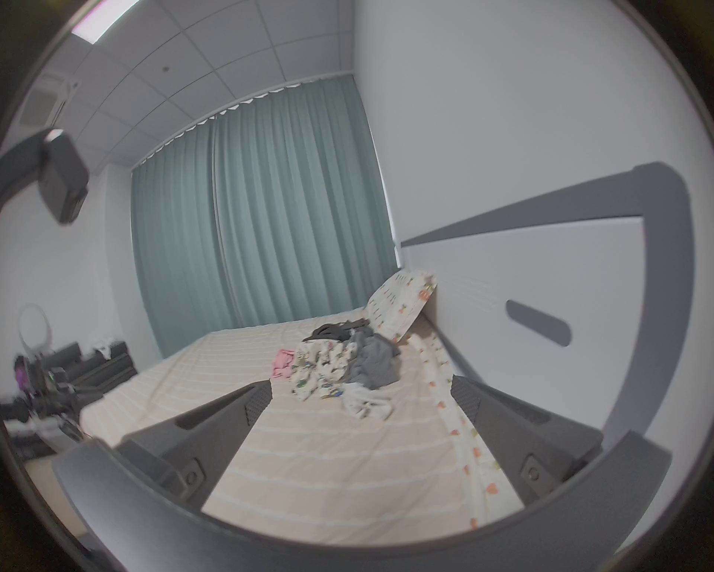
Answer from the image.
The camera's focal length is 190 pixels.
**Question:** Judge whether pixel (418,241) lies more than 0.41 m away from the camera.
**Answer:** yes

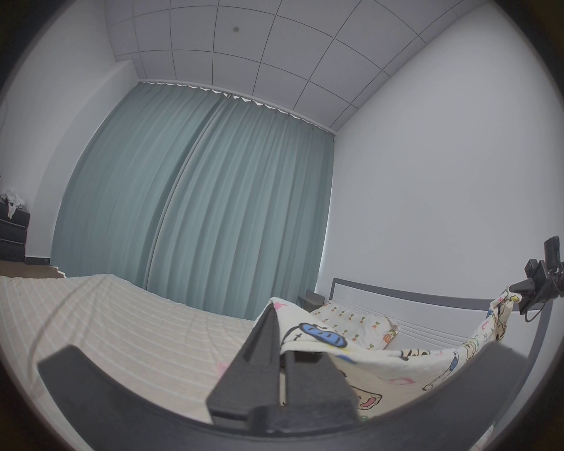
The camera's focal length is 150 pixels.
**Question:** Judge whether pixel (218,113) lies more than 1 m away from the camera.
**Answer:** yes

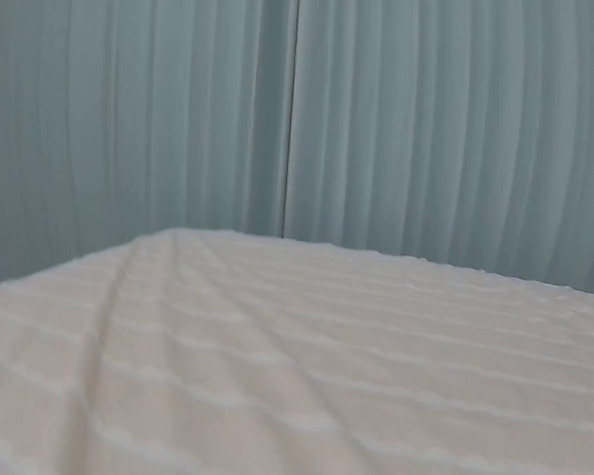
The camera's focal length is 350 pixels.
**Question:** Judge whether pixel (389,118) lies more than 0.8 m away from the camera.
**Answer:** yes

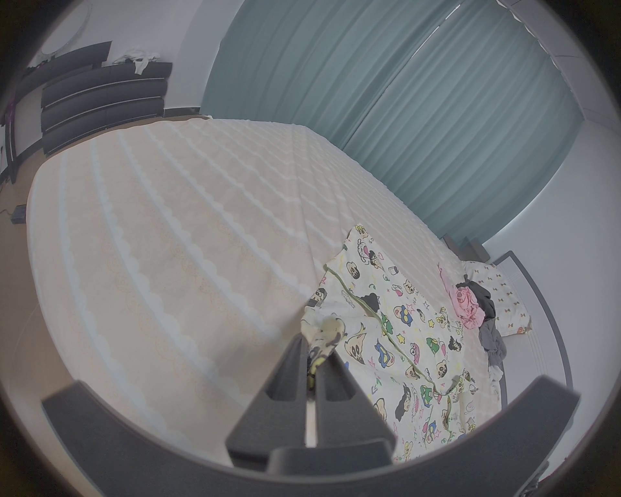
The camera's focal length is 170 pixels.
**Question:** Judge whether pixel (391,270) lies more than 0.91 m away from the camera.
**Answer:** no

